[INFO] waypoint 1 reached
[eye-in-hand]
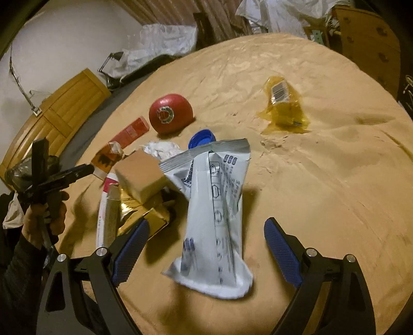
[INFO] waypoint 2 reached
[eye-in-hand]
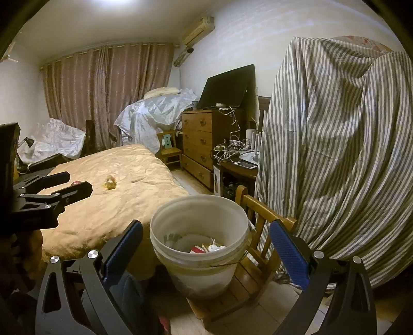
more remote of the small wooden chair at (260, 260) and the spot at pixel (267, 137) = spot at pixel (267, 137)
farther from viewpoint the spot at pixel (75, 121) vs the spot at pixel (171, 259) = spot at pixel (75, 121)
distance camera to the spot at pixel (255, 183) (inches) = 36.6
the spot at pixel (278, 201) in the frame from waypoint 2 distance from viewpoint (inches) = 29.3
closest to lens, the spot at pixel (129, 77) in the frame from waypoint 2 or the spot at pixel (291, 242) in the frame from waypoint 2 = spot at pixel (291, 242) in the frame from waypoint 2
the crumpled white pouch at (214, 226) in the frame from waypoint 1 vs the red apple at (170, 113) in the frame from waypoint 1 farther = red apple
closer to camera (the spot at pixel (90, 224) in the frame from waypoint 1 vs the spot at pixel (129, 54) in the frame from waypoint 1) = spot at pixel (90, 224) in the frame from waypoint 1
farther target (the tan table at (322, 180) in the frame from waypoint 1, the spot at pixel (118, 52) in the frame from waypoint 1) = spot at pixel (118, 52) in the frame from waypoint 1
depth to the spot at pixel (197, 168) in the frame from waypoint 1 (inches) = 4.7
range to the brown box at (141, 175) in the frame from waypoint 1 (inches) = 5.5
